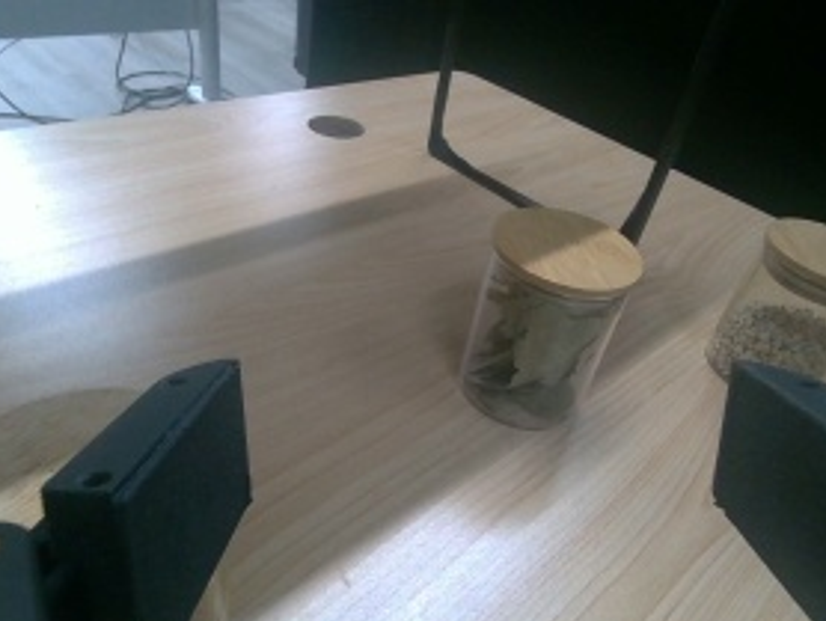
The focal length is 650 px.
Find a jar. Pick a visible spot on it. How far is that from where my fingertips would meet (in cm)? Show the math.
Where the fingertips would meet: pixel (482, 399), depth: about 11.4 cm
Jar: pixel (566, 262), depth: about 26.8 cm
Forward = object depth - fingertip depth = 26.8 - 11.4 = 15.4 cm
Right of the fingertips: about 4.8 cm
Down from the fingertips: about -4.7 cm
Straight-line distance = sqrt(forward^2 + right^2 + down^2) = sqrt(15.4^2 + 4.8^2 + (-4.7)^2) = 16.8 cm
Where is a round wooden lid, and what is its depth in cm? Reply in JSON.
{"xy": [824, 254], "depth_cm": 32.4}
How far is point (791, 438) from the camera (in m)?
0.084
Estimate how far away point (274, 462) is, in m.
0.271
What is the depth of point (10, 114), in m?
1.789
